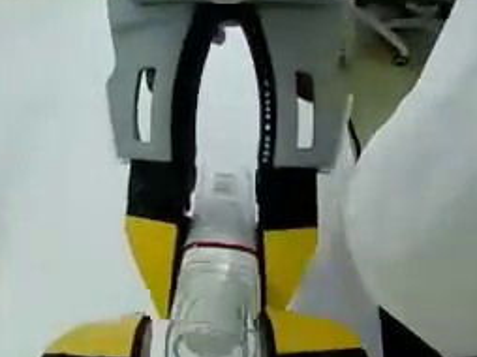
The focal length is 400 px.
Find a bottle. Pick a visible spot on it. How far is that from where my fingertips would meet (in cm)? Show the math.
Where the fingertips would meet: pixel (190, 288), depth ≈ 12.4 cm
Bottle: pixel (211, 342), depth ≈ 10.5 cm
Forward = object depth − fingertip depth = 10.5 − 12.4 = -1.9 cm
Right of the fingertips ≈ 0.6 cm
Down from the fingertips ≈ 1.0 cm
Total distance = √(forward² + right² + down²) = √((-1.9)² + 0.6² + 1.0²) = 2.2 cm
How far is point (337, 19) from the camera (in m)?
0.132
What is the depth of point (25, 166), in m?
0.350
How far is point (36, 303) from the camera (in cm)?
25.9
